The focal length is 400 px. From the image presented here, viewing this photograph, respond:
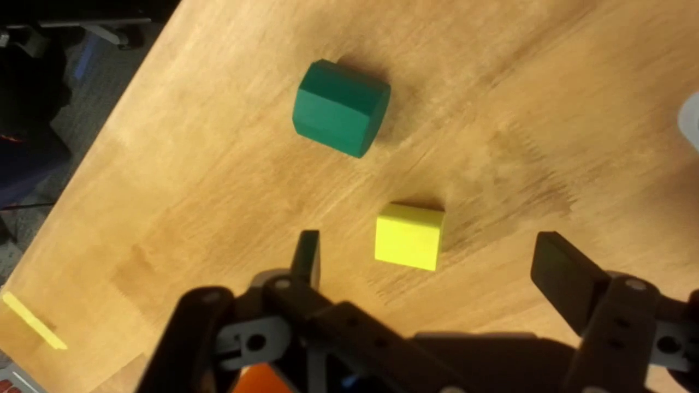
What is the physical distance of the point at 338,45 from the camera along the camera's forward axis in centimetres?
21.1

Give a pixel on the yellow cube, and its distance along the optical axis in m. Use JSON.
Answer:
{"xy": [408, 238], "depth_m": 0.213}

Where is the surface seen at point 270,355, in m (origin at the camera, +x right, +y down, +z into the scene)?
(-0.023, 0.045, 0.115)

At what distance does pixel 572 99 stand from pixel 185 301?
18.3 centimetres

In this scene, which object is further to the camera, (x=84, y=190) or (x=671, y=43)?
(x=84, y=190)

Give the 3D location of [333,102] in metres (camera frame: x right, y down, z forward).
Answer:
(-0.008, -0.045, 0.186)

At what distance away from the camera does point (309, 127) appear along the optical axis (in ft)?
0.641

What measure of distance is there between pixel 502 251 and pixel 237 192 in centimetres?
17.5

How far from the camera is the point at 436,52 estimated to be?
0.197 meters

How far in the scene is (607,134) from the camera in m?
0.189

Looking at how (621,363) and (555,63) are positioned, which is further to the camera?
(555,63)

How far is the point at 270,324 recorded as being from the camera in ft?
0.364

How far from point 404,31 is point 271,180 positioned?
124 millimetres

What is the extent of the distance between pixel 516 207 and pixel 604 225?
0.142ft

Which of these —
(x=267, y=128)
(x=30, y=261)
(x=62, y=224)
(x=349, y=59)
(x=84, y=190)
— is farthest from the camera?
(x=30, y=261)

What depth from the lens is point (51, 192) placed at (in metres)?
1.554

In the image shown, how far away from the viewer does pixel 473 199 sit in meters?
0.223

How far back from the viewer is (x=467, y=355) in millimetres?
89
